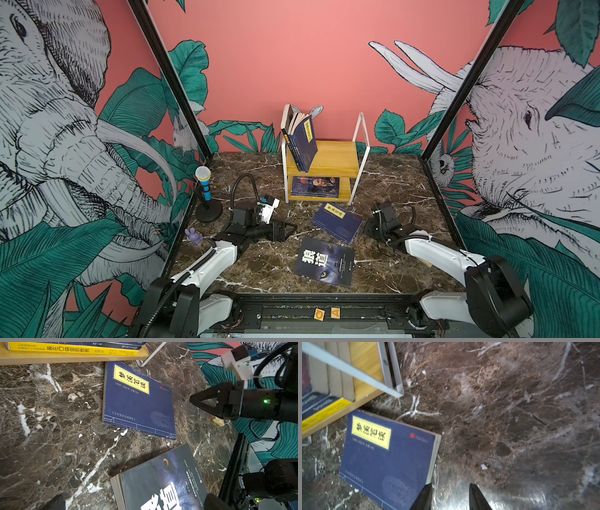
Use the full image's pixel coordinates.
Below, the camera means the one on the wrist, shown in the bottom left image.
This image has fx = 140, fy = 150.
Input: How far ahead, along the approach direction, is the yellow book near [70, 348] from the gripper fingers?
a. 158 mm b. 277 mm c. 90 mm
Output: a
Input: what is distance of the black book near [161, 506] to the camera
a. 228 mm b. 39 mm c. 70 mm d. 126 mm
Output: a
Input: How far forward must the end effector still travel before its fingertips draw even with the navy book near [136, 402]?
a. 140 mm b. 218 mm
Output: b
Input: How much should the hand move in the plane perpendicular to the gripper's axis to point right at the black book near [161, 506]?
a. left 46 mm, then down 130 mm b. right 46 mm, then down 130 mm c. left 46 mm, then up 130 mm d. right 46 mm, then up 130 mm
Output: b
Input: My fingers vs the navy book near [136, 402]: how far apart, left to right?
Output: Right 11 mm
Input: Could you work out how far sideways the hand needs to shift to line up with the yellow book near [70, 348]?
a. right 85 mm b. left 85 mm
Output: b
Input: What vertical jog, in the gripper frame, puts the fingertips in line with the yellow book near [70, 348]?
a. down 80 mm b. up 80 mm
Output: b
